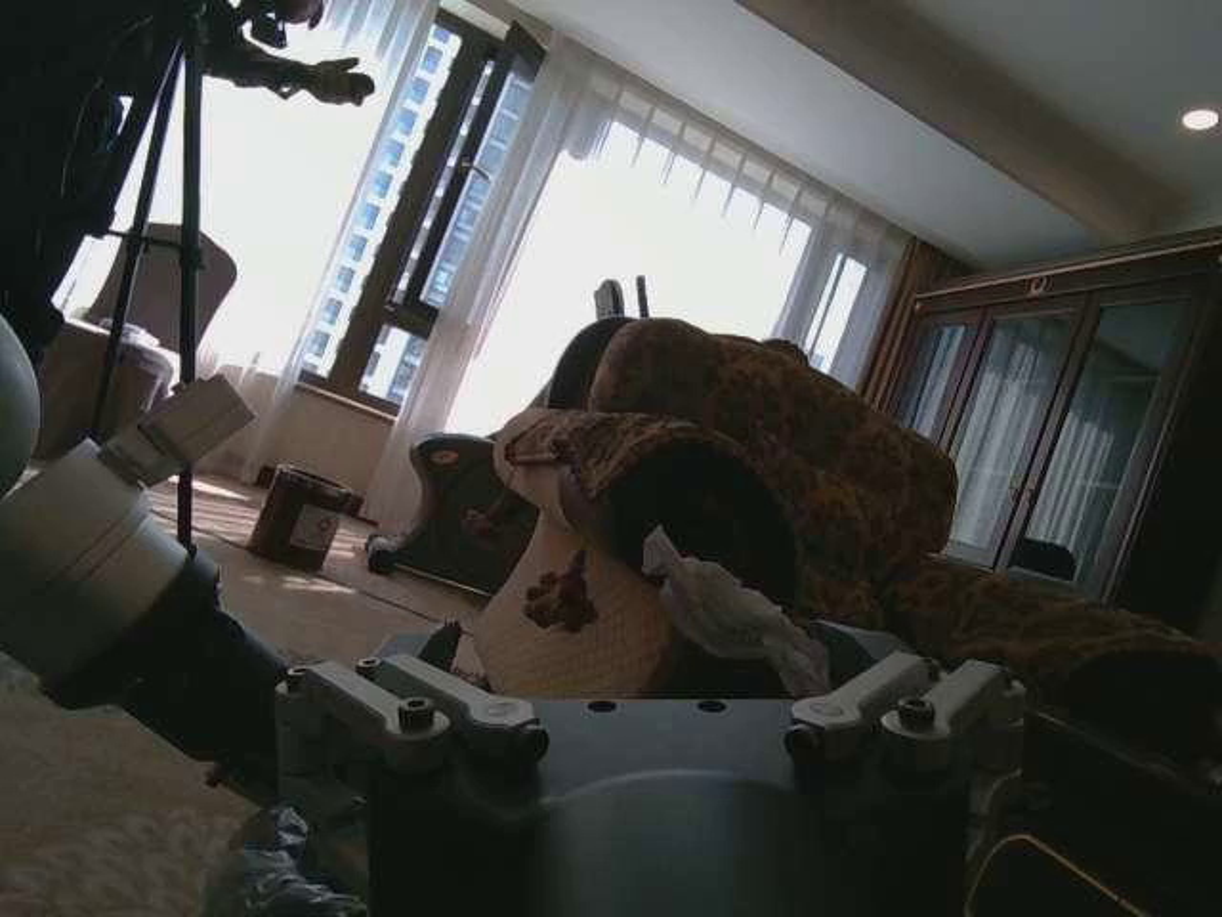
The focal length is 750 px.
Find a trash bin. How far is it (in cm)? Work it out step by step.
Location: (298, 516)
Endpoints: (283, 562), (316, 477)
Span in the image = sqrt((316 - 283)^2 + (562 - 477)^2) = 91 px
Actual span ≈ 25.8 cm
Depth = focal length * actual span / span in the image = 750 * 25.8 / 91 = 212.6 cm
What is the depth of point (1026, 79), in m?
2.711
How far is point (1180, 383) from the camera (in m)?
2.382
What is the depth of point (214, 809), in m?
0.913
